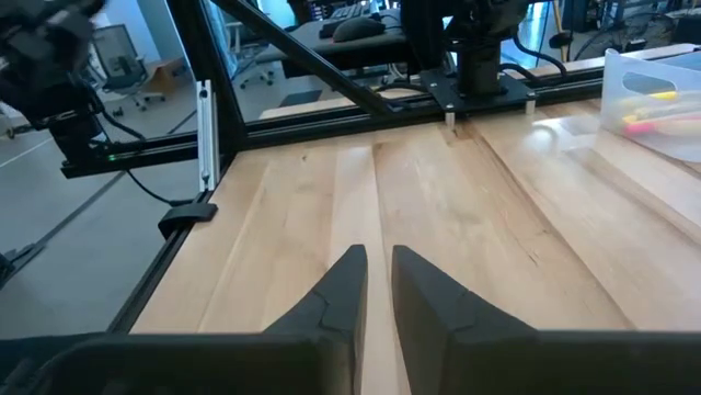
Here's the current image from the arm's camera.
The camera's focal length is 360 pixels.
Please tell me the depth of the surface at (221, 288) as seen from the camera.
0.283 m
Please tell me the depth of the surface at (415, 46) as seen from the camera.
0.745 m
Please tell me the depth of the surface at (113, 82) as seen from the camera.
3.711 m
